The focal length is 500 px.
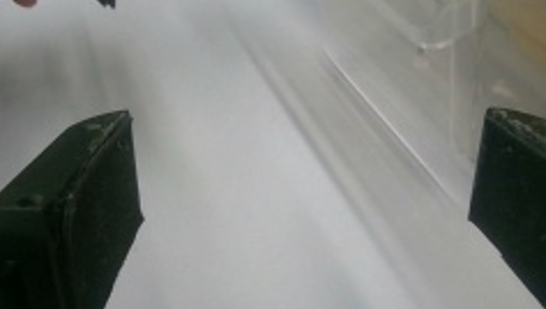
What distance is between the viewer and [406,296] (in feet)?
0.63

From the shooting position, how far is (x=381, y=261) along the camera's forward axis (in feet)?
0.66

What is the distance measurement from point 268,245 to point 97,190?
0.14m

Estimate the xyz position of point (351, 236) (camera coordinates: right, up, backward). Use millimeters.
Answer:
(33, -35, -212)

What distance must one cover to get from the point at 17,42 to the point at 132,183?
334mm

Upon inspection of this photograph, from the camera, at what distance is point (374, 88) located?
10.24 inches

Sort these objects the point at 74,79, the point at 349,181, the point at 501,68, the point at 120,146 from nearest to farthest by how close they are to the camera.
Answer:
the point at 120,146
the point at 501,68
the point at 349,181
the point at 74,79

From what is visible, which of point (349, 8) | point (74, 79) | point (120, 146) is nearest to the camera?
point (120, 146)

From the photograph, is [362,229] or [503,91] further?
[362,229]

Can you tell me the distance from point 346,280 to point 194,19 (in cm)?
21.2

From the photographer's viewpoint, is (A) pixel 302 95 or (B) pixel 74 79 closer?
(A) pixel 302 95

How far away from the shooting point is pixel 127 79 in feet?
1.03

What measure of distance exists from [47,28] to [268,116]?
0.21m

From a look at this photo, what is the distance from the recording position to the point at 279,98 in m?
0.27

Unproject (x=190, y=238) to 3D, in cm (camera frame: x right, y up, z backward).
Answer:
(-3.8, -3.9, -23.2)

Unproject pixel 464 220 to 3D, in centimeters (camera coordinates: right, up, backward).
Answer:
(7.8, -2.7, -20.4)

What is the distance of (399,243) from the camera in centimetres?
20.5

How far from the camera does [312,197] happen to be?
22.9cm

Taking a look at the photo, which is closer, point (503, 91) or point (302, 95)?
point (503, 91)

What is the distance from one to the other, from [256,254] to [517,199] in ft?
0.46

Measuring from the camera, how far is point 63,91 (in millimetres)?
325

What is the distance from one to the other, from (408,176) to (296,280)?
0.07 meters

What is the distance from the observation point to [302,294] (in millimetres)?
202
